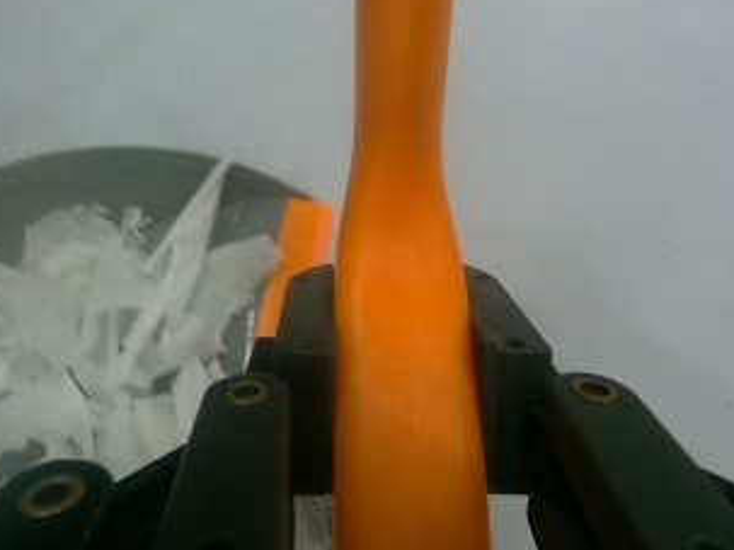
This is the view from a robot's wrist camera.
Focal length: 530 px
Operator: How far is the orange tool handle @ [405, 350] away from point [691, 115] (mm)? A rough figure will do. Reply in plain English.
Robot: Around 173 millimeters.
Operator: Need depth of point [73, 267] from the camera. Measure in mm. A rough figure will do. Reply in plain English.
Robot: Somewhere near 189 millimeters.
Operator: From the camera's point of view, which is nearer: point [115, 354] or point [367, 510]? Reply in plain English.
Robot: Point [367, 510] is nearer the lens.
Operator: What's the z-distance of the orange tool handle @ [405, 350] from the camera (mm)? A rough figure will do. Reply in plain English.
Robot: Close to 81 millimeters.
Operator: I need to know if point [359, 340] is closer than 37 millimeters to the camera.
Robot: no
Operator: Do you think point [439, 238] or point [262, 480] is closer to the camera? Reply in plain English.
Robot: Should be point [262, 480].
